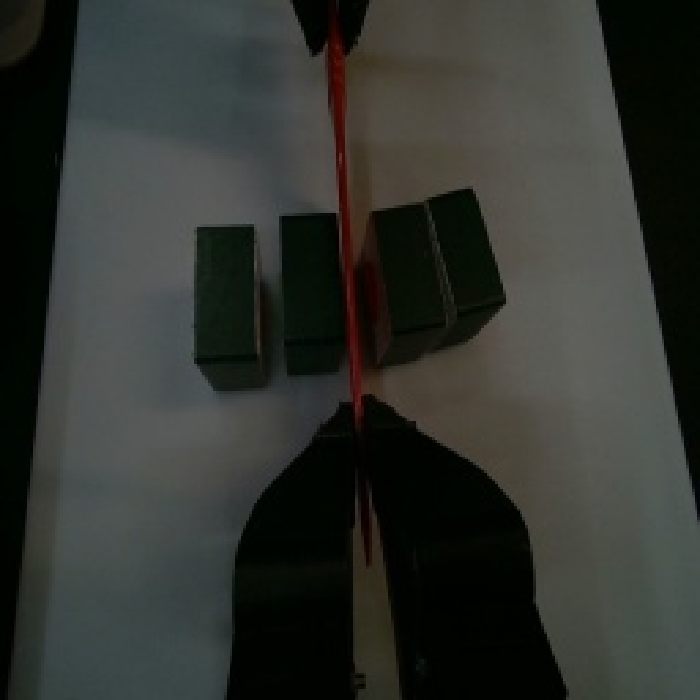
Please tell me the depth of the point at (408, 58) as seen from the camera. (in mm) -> ~199 millimeters
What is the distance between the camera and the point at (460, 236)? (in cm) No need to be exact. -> ~14 centimeters
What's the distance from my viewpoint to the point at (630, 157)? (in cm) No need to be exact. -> ~20 centimeters
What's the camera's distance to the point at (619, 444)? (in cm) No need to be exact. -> ~17 centimeters
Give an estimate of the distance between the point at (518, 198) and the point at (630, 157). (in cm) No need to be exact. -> ~6 centimeters
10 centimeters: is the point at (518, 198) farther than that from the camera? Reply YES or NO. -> YES
